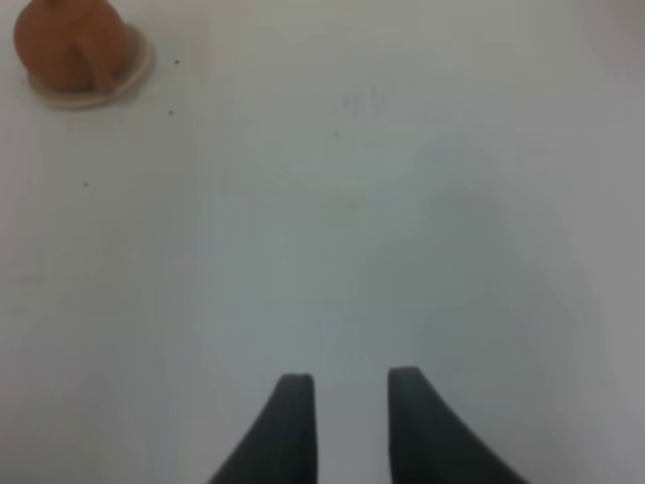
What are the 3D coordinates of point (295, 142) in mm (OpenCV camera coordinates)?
(-21, -73, 445)

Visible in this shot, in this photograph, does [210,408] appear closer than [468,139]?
Yes

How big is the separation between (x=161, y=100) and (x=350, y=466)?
0.316 m

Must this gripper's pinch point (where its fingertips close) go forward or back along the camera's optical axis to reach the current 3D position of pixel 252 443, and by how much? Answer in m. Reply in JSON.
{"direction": "back", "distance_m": 0.028}

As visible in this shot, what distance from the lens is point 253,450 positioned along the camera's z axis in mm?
89

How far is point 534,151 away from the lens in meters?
0.420

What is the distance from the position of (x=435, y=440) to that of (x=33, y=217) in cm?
40.3

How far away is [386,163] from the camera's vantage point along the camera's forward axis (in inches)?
16.74

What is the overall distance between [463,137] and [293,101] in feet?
0.431

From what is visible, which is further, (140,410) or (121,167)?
(121,167)

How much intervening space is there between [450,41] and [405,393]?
442mm

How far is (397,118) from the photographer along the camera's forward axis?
0.450 meters

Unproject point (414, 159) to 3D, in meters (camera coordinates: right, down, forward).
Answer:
(0.062, -0.057, 0.425)

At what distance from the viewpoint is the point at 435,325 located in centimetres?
35.1

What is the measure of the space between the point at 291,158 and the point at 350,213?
66 millimetres

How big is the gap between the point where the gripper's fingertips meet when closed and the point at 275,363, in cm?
23.1

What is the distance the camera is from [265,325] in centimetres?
36.0

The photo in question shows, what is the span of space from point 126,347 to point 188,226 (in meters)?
0.090

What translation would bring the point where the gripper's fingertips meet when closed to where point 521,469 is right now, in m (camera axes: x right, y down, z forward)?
(0.095, 0.082, 0.186)

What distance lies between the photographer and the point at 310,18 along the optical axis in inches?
20.76

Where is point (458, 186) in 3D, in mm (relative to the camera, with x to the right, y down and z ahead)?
(88, -38, 408)

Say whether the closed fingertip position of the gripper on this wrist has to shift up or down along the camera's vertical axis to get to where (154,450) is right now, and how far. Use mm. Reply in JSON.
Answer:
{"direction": "down", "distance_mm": 80}

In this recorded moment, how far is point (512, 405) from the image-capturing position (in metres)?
0.322

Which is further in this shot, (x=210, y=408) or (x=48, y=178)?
(x=48, y=178)

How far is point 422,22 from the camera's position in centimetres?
51.1
